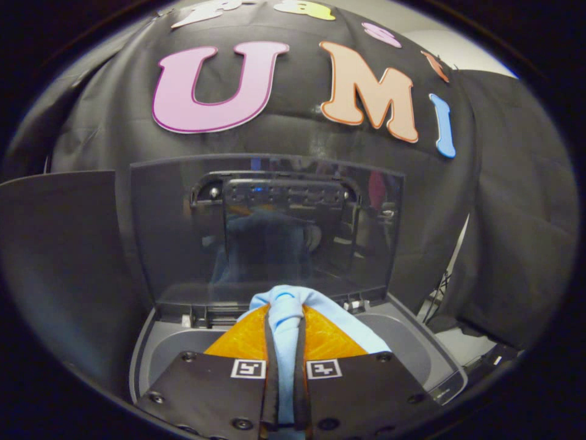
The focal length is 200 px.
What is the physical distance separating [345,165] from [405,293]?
0.68 m

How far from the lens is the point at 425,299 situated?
731 mm

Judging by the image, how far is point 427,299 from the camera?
75.1cm

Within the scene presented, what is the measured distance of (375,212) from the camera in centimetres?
24.2

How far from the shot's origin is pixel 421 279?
2.098 feet

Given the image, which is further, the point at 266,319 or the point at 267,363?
the point at 266,319

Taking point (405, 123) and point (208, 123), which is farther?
point (405, 123)

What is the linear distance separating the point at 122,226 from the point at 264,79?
47.8 centimetres

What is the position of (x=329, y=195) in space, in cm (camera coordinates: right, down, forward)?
(4.1, -3.2, 22.1)

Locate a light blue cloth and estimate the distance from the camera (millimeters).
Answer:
(287, 318), 110 millimeters

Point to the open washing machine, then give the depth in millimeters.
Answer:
[422, 348], 149 millimeters

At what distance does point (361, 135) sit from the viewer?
39.8 cm

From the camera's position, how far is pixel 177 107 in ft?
0.96

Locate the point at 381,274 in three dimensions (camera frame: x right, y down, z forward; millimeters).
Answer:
(134, 93, 268)

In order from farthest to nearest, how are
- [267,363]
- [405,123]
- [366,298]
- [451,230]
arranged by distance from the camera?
1. [451,230]
2. [405,123]
3. [366,298]
4. [267,363]

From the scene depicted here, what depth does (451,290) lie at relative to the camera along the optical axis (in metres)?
0.73

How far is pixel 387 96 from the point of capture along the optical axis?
36.7 cm

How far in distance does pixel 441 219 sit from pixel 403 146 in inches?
13.48

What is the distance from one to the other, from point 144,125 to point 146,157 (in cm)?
8.6
